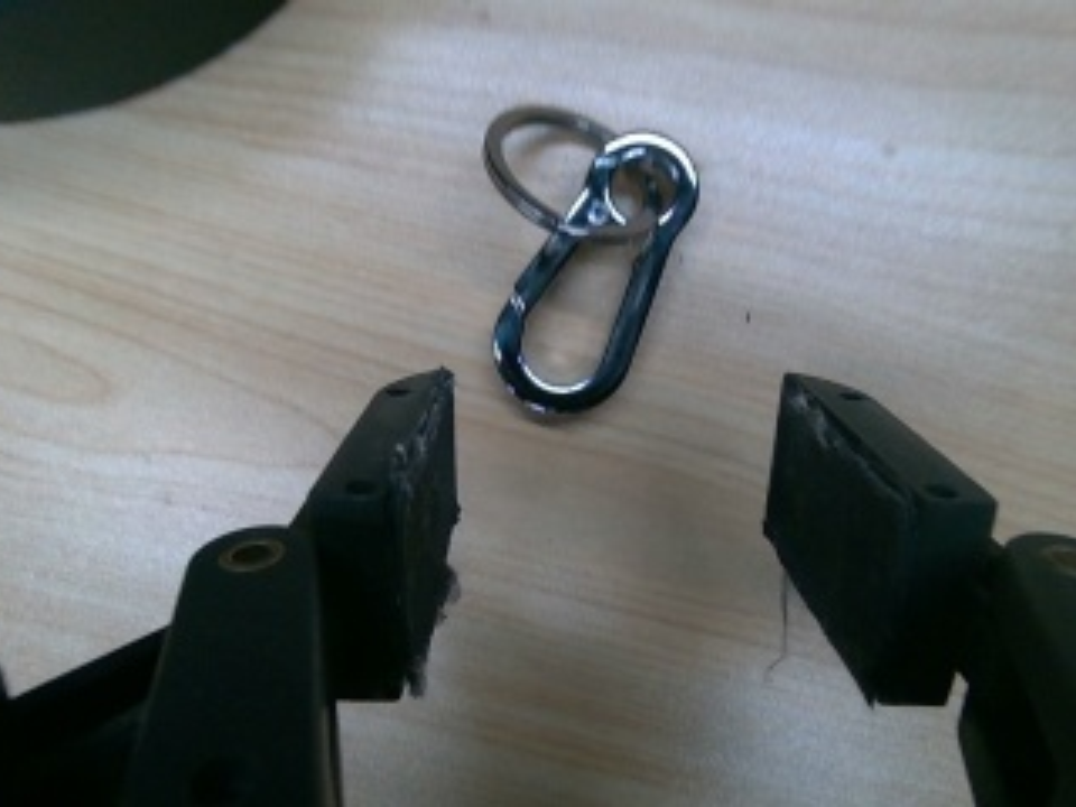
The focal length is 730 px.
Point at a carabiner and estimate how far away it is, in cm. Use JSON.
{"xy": [647, 152], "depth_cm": 12.3}
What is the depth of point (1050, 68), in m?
0.12
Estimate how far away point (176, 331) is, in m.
0.13
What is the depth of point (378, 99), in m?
0.13
